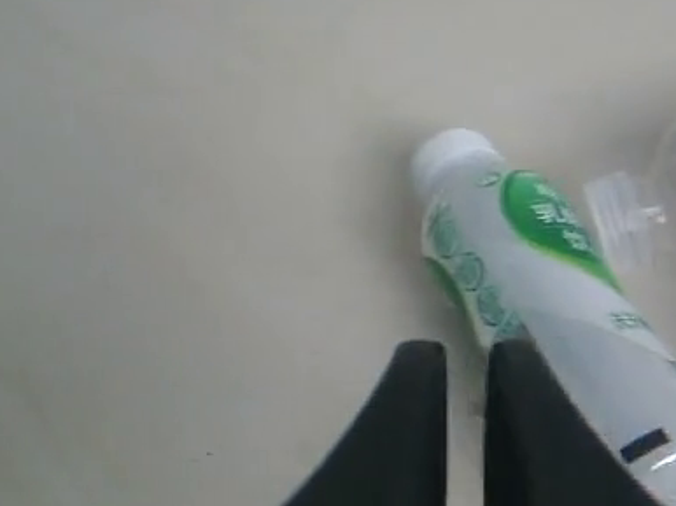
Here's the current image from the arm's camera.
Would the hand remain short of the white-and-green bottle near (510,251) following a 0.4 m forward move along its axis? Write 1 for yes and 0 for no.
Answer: 0
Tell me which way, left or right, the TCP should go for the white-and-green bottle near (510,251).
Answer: right
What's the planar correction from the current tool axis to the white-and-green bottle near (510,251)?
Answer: 0.018 m to the right, 0.069 m down
